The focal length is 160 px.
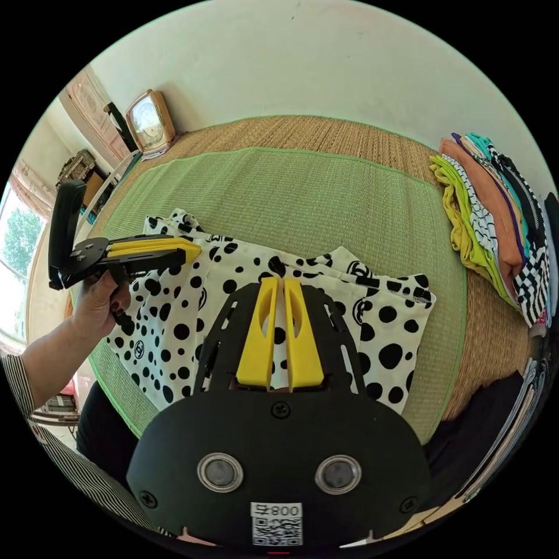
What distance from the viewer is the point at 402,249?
184 millimetres

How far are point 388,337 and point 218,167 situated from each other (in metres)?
0.448

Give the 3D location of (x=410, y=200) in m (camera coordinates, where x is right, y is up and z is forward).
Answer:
(0.227, 0.145, 0.203)

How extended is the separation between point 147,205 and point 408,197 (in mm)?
611

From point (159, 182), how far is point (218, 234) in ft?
1.231

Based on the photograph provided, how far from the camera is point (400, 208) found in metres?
0.202

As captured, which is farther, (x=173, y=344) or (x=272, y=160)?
(x=272, y=160)

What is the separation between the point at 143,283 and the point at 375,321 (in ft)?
1.089

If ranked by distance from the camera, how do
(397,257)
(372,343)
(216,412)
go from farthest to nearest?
(397,257) → (372,343) → (216,412)

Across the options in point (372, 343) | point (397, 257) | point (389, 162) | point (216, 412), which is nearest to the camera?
point (216, 412)

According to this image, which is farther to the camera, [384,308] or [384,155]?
[384,155]

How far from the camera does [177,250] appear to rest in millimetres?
177

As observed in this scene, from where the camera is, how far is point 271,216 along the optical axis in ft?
0.776

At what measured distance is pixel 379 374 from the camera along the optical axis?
0.446 feet

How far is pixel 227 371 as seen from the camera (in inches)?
2.42

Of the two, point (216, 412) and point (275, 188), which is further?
point (275, 188)

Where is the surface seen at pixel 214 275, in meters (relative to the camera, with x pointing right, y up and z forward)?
(-0.081, 0.012, 0.198)

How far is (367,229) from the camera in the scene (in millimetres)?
202

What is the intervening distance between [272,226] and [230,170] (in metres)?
0.193

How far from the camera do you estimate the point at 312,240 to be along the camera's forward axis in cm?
21.1

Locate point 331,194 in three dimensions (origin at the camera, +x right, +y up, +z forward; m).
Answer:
(0.085, 0.143, 0.231)

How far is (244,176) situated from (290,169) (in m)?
0.091

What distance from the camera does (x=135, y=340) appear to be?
0.667 feet
